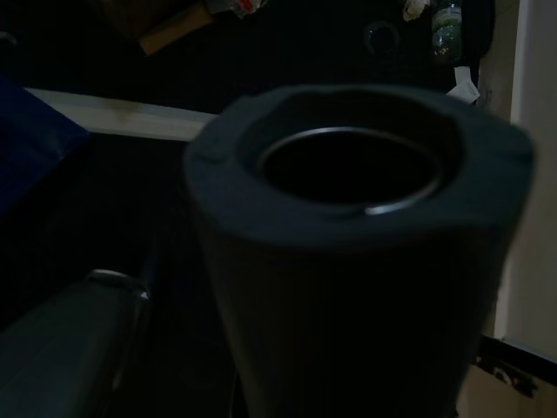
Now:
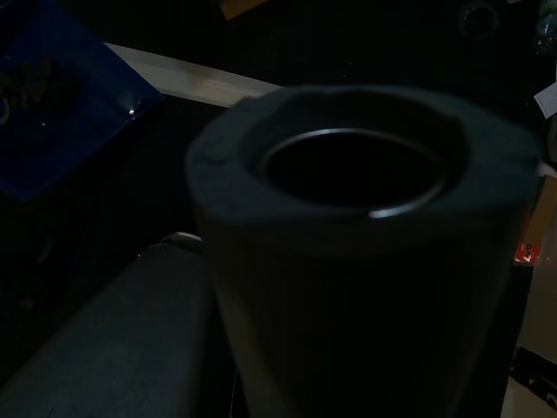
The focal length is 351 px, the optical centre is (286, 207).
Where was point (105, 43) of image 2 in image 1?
[25, 88]
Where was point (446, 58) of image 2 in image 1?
[358, 73]
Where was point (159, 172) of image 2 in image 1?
[95, 209]
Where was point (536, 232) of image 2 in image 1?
hidden
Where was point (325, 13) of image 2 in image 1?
[240, 42]
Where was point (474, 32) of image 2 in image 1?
[380, 48]
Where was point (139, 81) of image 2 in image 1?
[64, 122]
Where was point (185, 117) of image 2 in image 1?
[115, 152]
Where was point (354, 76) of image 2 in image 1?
hidden
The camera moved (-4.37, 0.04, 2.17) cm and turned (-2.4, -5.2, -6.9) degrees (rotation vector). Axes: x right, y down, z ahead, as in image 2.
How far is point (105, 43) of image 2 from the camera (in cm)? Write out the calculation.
In image 1: (25, 88)
Lens distortion: too large to triangulate
Depth by eye: about 44.8 cm
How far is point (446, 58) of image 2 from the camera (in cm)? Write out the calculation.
In image 1: (358, 73)
Lens distortion: small
Without the rotation = (358, 73) rotated by (2.4, 5.2, 6.9) degrees = (411, 64)
Shift in x = 411 - 446 = -35 px
Pixels from centre = 411 - 286 = 125 px
Depth = (focal length * move right - pixels from centre * move ahead) / shift = (351 * (-4.37) - 125 * 2.17) / (-35) = (-1533.87 - 271.25) / (-35) = -1805.12 / (-35) = 51.6 cm
